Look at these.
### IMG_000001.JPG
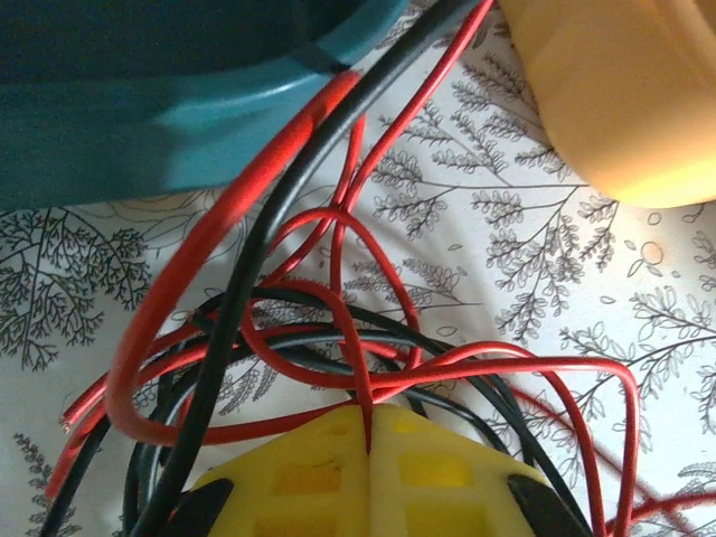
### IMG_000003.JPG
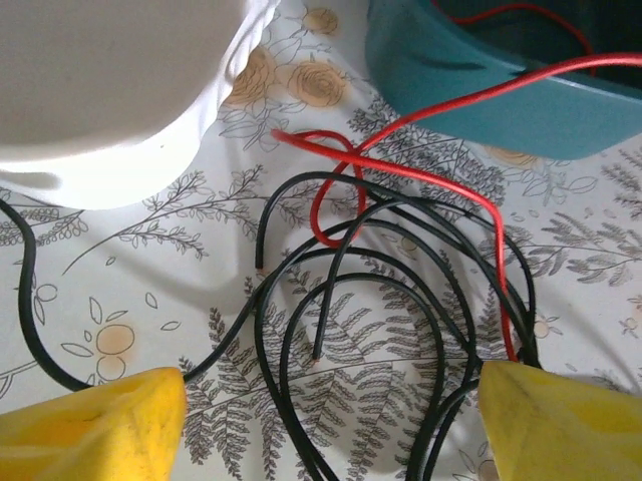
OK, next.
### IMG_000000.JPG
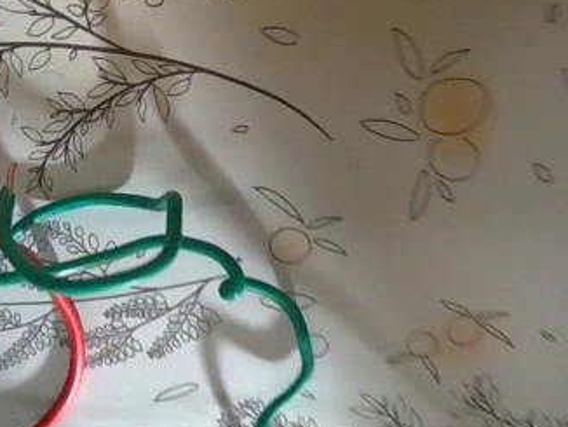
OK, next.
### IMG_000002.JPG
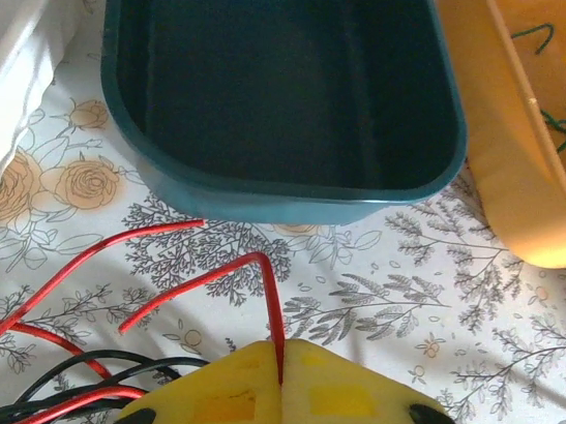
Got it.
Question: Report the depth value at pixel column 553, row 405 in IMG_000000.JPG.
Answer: Close to 14.2 centimeters.

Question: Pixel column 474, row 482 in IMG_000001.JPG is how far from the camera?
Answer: The camera is 6.3 centimeters from pixel column 474, row 482 in IMG_000001.JPG.

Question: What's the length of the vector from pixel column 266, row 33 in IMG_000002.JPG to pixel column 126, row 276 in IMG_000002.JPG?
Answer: ~17.6 centimeters

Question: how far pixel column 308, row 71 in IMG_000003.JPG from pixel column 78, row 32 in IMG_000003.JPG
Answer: Roughly 10.3 centimeters.

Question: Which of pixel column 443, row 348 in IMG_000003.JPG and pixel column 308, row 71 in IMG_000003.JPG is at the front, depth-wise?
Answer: Pretty sure it's pixel column 443, row 348 in IMG_000003.JPG.

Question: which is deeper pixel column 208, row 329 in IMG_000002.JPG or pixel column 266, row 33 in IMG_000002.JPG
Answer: Pixel column 266, row 33 in IMG_000002.JPG is the more distant one.

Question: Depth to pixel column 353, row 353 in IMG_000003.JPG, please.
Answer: Roughly 15.9 centimeters from the viewpoint.

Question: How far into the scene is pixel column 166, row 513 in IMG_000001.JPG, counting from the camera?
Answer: It's 6.1 centimeters away.

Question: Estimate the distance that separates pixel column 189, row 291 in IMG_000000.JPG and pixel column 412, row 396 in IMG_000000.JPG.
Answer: Roughly 5.3 centimeters.

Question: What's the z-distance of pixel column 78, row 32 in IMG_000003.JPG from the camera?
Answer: It's about 17.0 centimeters away.

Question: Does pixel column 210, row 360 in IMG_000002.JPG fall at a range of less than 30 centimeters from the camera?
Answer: yes

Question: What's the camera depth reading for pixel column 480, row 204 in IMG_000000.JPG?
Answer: About 13.3 centimeters.

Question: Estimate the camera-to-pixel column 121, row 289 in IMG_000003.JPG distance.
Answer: About 14.7 centimeters.

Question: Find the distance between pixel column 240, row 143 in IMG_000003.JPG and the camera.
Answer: 17.4 centimeters, roughly.

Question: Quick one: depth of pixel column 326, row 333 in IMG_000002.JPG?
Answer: 20.4 centimeters or so.

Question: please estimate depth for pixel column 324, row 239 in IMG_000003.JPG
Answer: Depth: 16.6 centimeters.

